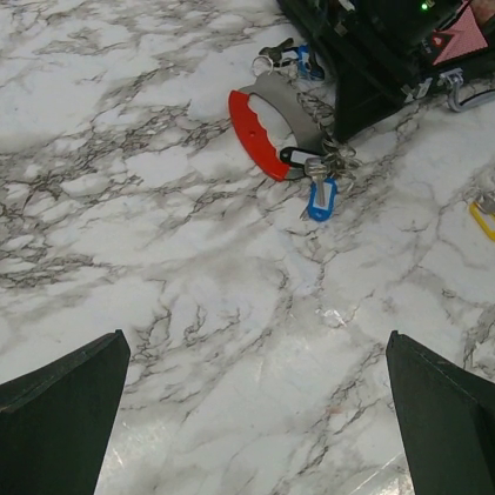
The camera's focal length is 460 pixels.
Lateral shift needed to align the end effector with the black case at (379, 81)?
[A] 3.7 inches to the left [B] 3.7 inches to the right
B
What is the depth gap between the gripper fingertips and the black case, along the approach direction only?
[A] 6.4 inches [B] 11.8 inches
B
